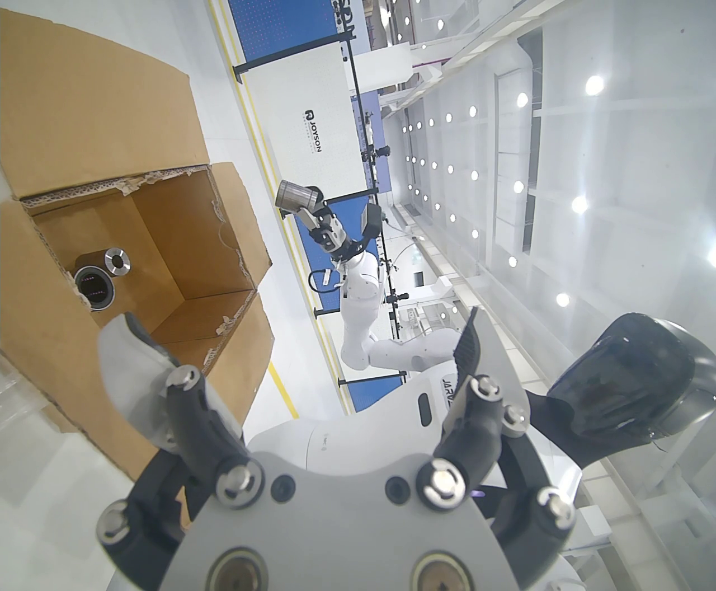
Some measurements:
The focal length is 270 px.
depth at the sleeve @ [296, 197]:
0.49 metres
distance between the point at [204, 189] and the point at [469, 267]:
7.58 metres
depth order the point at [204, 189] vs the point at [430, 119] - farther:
the point at [430, 119]
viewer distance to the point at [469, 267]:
7.07 metres
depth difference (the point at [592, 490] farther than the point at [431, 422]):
3.42 metres
